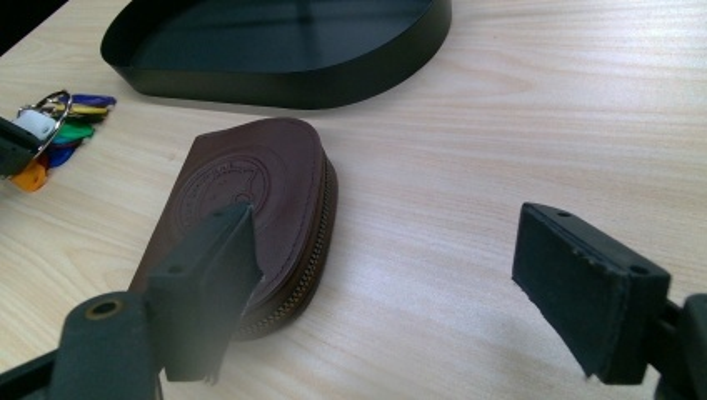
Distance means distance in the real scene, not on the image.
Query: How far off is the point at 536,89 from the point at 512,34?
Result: 4.9 centimeters
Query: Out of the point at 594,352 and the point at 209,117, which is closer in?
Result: the point at 594,352
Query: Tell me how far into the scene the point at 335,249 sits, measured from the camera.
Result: 17.1 centimeters
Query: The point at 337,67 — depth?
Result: 19.7 centimeters
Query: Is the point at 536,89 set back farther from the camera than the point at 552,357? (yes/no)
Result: yes
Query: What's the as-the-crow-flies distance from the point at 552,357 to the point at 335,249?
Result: 9.5 centimeters
